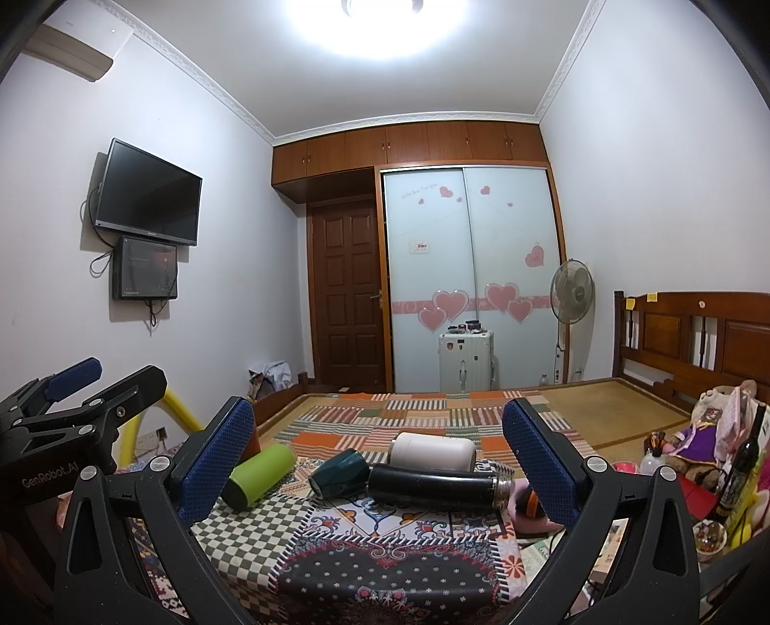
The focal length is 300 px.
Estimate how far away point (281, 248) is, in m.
2.679
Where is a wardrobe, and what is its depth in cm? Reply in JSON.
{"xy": [472, 269], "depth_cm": 221.6}
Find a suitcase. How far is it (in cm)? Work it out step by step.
Position in the image: (466, 358)
Endpoints: (439, 363), (492, 361)
Span in pixels = √((492 − 439)² + (363 − 361)²) = 53 px
True span ≈ 35.3 cm
Distance from the camera = focal length × true span / span in pixels = 300 × 35.3 / 53 = 199.8 cm
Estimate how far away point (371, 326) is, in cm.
297.6
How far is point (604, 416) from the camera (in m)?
0.888
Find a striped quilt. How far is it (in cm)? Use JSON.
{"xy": [385, 418], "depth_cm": 121.8}
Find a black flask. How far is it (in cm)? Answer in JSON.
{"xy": [433, 483], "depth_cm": 35.8}
